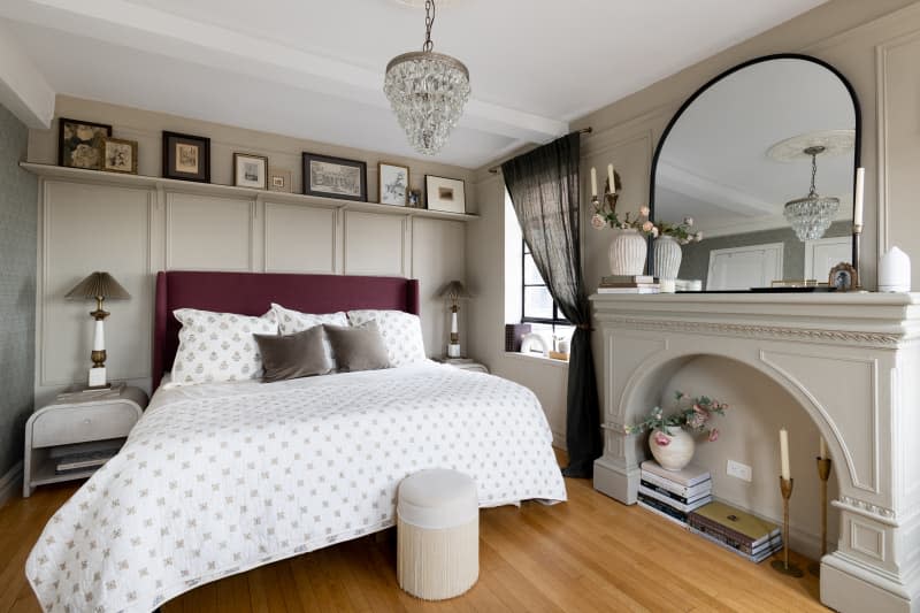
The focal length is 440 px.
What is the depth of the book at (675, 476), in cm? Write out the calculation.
Endpoints: (642, 462), (707, 480)
Physical size: about 39.3 cm
Size in pixels = sqrt((707 - 642)^2 + (480 - 462)^2) = 67 px
Depth = focal length * physical size / size in pixels = 440 * 39.3 / 67 = 258.1 cm
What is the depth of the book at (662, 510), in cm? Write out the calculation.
Endpoints: (637, 498), (687, 522)
Physical size: about 31.7 cm
Size in pixels = sqrt((687 - 637)^2 + (522 - 498)^2) = 55 px
Depth = focal length * physical size / size in pixels = 440 * 31.7 / 55 = 253.6 cm
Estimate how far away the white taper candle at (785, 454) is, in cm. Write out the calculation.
Endpoints: (783, 428), (786, 480)
Physical size: about 24.6 cm
Size in pixels = sqrt((786 - 783)^2 + (480 - 428)^2) = 52 px
Depth = focal length * physical size / size in pixels = 440 * 24.6 / 52 = 208.2 cm
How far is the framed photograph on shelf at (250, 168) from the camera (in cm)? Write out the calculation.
Endpoints: (250, 154), (250, 188)
Physical size: about 28.1 cm
Size in pixels = 188 - 154 = 34 px
Depth = focal length * physical size / size in pixels = 440 * 28.1 / 34 = 363.6 cm
